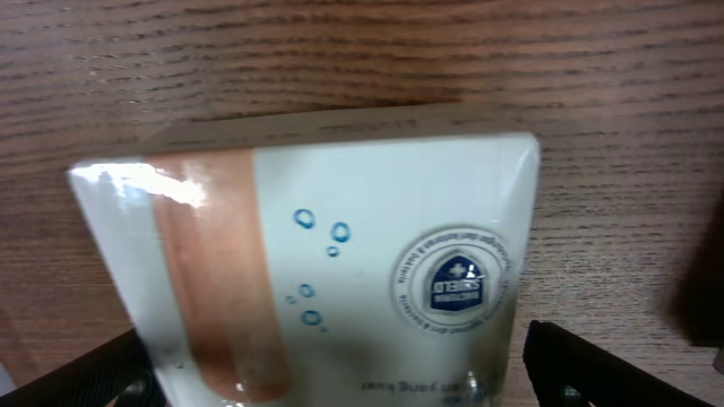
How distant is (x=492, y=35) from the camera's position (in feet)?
0.29

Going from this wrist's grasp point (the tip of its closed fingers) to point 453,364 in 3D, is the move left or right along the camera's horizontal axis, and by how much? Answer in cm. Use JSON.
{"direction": "right", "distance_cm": 1.9}

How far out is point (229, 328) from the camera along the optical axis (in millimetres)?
71

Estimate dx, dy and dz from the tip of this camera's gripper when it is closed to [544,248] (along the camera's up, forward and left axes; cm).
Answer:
(2.1, 1.3, -5.5)

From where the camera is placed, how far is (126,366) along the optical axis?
0.244 ft

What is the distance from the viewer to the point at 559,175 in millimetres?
99

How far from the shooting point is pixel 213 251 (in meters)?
0.07

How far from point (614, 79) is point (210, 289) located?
10.4 cm

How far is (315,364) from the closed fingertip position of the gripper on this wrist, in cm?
2.4

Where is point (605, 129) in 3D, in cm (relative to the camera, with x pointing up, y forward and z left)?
(1.9, 9.4, -6.4)

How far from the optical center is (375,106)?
94 mm

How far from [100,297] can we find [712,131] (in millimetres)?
185

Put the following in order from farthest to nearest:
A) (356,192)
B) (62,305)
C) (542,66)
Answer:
(62,305) → (542,66) → (356,192)

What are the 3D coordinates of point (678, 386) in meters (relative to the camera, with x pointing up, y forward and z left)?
(-0.063, 0.125, -0.110)

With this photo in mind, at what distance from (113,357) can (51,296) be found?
74 mm

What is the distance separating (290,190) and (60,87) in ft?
0.27

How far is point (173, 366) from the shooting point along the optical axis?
7.6 centimetres

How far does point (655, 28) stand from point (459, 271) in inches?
3.05

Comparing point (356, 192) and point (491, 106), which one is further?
point (491, 106)

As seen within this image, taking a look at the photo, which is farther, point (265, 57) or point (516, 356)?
point (516, 356)

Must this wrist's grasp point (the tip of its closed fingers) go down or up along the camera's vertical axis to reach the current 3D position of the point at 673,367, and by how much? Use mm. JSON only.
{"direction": "down", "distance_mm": 21}

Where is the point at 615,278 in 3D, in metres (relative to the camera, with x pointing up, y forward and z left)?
(-0.023, 0.110, -0.078)

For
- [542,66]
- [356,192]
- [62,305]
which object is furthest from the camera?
[62,305]

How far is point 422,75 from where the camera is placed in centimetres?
9.1

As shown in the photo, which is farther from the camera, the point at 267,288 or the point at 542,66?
the point at 542,66

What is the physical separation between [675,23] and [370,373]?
105 millimetres

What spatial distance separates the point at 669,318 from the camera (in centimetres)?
11.5
